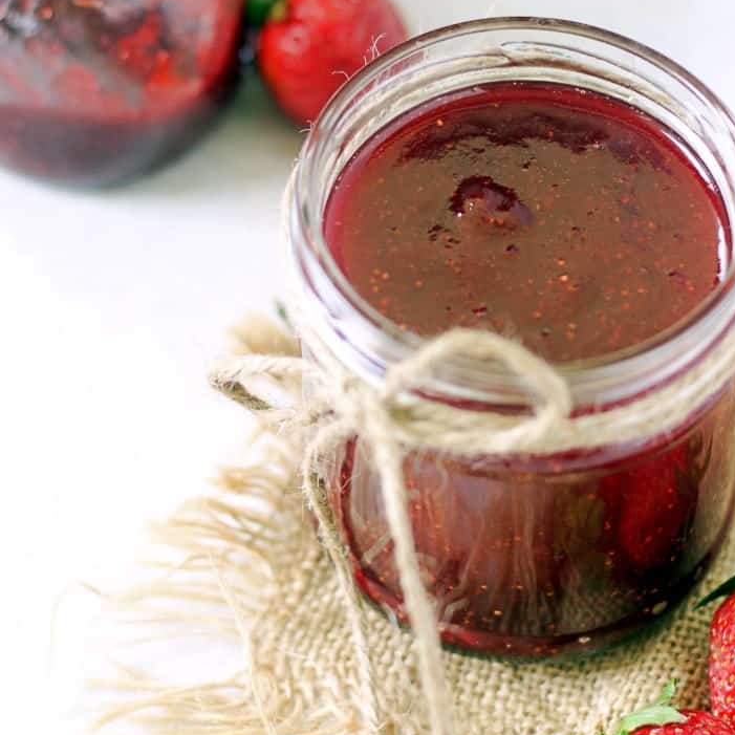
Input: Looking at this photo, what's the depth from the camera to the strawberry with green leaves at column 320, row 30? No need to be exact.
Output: Maybe 493 mm.
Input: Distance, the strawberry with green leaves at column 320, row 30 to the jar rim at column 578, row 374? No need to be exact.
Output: About 157 mm, straight-line.
